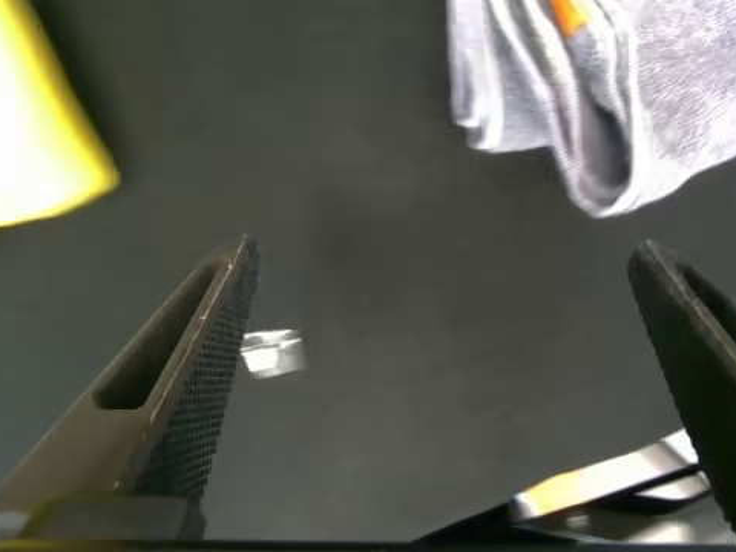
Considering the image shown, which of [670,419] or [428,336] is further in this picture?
[670,419]

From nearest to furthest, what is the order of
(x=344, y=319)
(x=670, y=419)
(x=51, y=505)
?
1. (x=51, y=505)
2. (x=344, y=319)
3. (x=670, y=419)

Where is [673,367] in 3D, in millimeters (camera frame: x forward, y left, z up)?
(97, -62, -19)

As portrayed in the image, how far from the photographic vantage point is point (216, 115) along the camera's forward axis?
194 millimetres

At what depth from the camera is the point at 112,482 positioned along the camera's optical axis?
6.5 centimetres

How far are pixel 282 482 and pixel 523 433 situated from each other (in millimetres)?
153

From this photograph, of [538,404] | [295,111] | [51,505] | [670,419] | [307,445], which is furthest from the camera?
[670,419]

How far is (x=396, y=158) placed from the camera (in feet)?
0.717

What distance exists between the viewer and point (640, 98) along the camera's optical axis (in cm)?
17.6

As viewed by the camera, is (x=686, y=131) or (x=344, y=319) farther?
(x=344, y=319)

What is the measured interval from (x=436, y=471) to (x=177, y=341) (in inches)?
9.99

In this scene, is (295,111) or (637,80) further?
(295,111)

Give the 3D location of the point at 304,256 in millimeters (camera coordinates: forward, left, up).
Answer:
(227, 28, 9)

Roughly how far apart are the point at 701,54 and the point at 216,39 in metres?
0.184

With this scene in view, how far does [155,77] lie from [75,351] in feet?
0.393

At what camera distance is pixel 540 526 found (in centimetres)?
36.4

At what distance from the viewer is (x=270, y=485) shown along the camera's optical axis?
0.907ft

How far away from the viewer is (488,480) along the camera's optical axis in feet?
1.070

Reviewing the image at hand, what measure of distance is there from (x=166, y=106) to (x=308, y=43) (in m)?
0.059

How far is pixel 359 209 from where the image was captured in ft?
0.735

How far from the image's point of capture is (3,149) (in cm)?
14.8

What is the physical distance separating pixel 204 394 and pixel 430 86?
16.6cm

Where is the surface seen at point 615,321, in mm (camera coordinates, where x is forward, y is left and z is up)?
(298, -154, -28)
